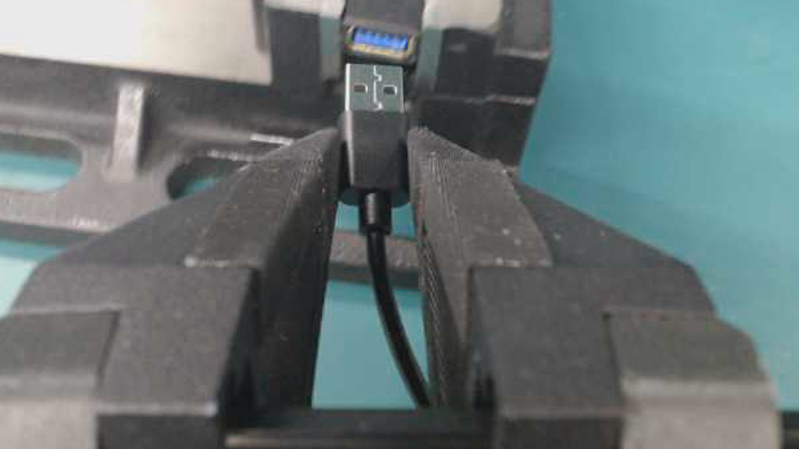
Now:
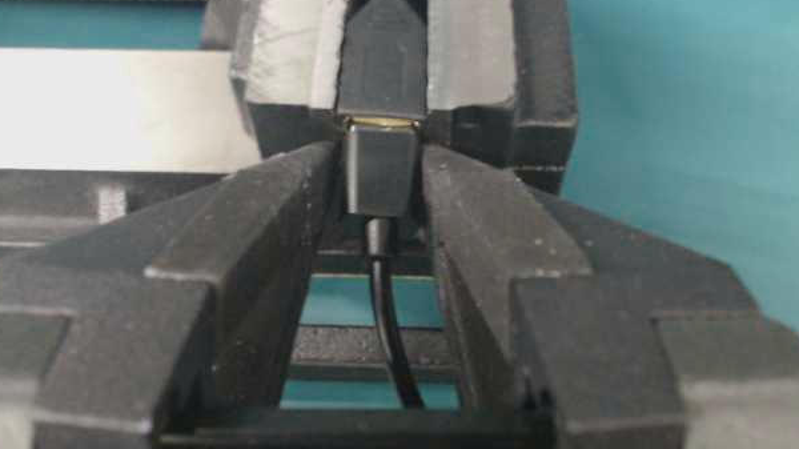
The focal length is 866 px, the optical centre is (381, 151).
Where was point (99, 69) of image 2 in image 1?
out of view
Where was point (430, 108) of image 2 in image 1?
[424, 26]
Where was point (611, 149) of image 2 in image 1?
[582, 112]
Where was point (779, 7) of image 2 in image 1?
[744, 10]
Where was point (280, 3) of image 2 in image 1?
out of view
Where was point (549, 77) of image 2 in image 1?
[530, 18]
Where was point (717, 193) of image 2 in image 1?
[672, 156]
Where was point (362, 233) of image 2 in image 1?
moved
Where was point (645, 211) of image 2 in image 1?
[606, 164]
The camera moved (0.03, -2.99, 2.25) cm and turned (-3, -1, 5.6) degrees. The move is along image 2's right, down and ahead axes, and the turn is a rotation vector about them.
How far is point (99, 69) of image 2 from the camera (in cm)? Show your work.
In image 1: out of view, so can't triangulate
Estimated depth ≈ 20.3 cm
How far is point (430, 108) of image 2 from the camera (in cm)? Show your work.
In image 1: (424, 26)
Lens distortion: small
Corrected for the turn = (424, 26) rotated by (3, 1, -5.6) degrees = (425, -25)
Parallax in y = -25 − 108 = -133 px
Pixels from centre = -25 − 151 = -176 px
Depth = (focal length × move down − pixels from centre × move ahead) ÷ parallax = (866 × (-2.99) − (-176) × 2.25) ÷ (-133) = (-2589.34 − (-396)) ÷ (-133) = -2193.34 ÷ (-133) = 16.5 cm
